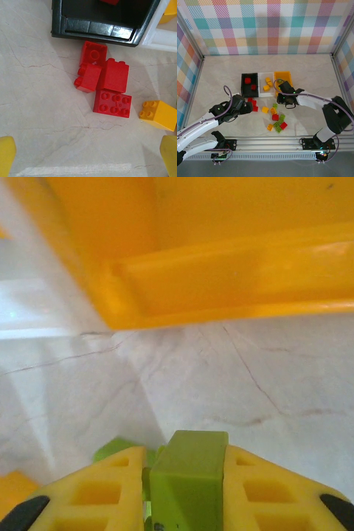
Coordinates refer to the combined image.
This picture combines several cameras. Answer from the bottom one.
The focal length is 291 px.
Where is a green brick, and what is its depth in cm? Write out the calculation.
Location: (187, 476)
Edge pixels: (148, 480), (223, 480)
Apparent span = 223 - 148 = 75 px
Real span ≈ 1.8 cm
Distance = focal length · real span / apparent span = 291 · 1.8 / 75 = 7.0 cm
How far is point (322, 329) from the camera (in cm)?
11.3
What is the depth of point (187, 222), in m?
0.119
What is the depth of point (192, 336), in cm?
12.9
